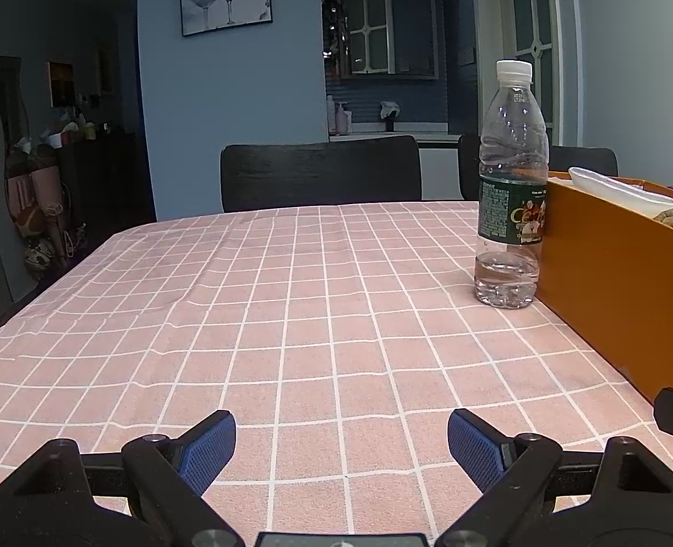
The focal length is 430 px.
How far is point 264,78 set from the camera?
6.026 feet

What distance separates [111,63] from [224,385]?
4207 millimetres

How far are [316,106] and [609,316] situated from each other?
184.8 centimetres

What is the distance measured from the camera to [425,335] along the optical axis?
326 mm

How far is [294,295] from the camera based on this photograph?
1.346ft

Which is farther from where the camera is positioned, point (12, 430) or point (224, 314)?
point (224, 314)

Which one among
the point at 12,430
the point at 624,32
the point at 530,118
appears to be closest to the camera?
the point at 12,430

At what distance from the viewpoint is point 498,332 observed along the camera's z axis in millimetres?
323

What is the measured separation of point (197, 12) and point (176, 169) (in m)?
0.788

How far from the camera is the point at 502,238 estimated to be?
13.50 inches

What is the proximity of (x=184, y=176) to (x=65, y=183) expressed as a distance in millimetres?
1257

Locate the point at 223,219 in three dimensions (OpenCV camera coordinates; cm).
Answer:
(-19.7, -9.7, 73.3)

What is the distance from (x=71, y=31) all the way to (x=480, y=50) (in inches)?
126.03

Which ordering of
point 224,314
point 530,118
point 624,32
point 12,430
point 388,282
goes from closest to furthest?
point 12,430 < point 530,118 < point 224,314 < point 388,282 < point 624,32

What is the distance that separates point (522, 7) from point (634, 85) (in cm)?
94.4

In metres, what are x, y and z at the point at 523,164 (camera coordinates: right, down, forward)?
(0.152, -0.092, 0.320)

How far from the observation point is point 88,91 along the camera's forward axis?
306.3 centimetres

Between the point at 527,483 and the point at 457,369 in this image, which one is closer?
the point at 527,483

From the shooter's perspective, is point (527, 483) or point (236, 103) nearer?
point (527, 483)

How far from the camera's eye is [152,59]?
176.5 centimetres

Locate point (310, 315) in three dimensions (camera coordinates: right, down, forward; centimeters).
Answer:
(-2.2, 3.6, 36.8)

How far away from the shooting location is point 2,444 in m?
0.207

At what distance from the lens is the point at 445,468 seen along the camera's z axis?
7.73 inches
